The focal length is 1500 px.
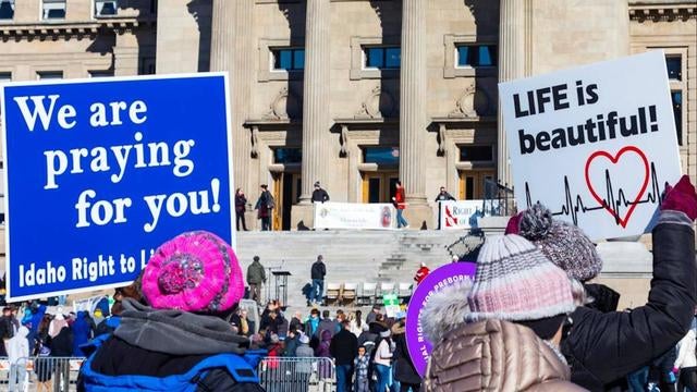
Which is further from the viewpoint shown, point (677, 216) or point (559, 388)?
point (677, 216)

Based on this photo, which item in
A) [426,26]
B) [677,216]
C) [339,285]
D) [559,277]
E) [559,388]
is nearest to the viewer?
[559,388]

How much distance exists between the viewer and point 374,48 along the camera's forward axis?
57.1 metres

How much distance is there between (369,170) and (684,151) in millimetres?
11770

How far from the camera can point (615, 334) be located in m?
5.94

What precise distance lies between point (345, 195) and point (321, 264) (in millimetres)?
12829

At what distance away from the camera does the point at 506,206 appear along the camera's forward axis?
4888cm

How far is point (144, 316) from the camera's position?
17.9ft

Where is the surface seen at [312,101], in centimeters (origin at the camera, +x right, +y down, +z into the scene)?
(-134, -345, 5481)

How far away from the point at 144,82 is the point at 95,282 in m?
1.15

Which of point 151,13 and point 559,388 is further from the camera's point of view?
point 151,13

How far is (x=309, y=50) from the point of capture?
2165 inches

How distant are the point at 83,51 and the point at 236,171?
12761 mm

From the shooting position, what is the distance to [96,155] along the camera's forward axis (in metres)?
8.27

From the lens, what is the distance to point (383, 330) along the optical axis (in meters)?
27.4

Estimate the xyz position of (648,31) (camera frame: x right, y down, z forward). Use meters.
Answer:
(11.46, -6.30, 57.19)

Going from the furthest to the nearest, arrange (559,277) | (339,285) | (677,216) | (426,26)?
1. (426,26)
2. (339,285)
3. (677,216)
4. (559,277)

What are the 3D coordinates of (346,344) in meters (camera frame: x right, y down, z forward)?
(-0.03, 2.60, 26.14)

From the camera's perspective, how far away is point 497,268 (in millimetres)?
4855

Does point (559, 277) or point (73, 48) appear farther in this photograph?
point (73, 48)

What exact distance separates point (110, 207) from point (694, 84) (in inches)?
1967

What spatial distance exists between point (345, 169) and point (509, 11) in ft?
28.3

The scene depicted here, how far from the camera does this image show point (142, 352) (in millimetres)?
5348
